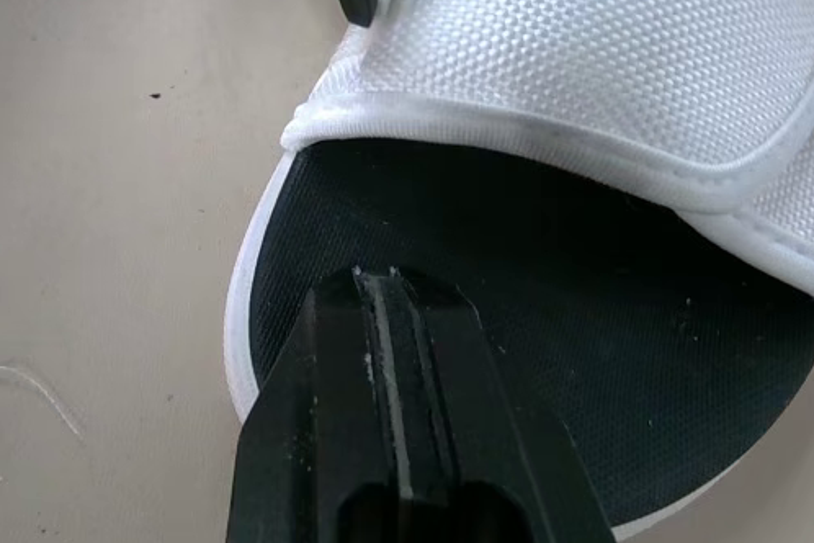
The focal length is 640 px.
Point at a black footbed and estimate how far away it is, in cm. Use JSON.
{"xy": [666, 347], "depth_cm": 10.0}
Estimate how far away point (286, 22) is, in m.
0.148
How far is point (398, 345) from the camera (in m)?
0.067
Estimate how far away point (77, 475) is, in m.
0.105
